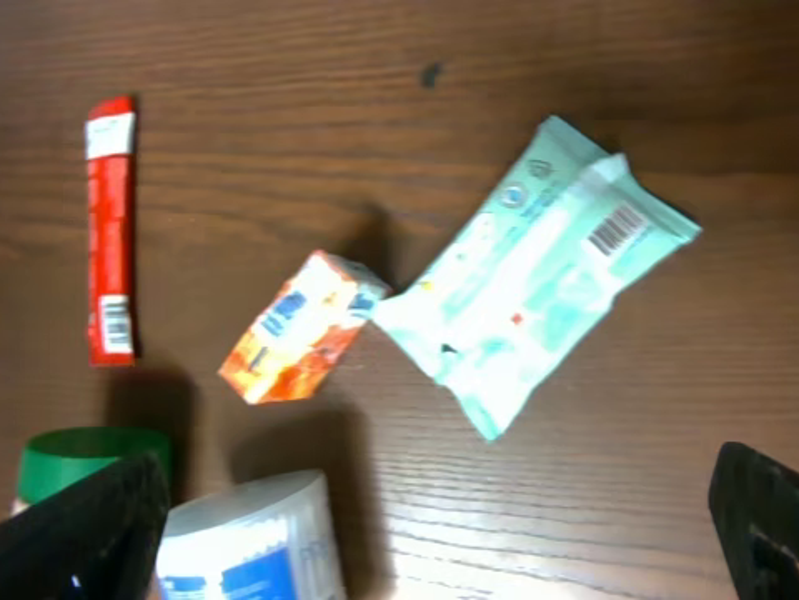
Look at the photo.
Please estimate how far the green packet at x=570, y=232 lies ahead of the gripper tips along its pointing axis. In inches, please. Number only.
6.2

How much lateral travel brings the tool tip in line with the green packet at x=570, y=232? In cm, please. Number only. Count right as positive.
6.1

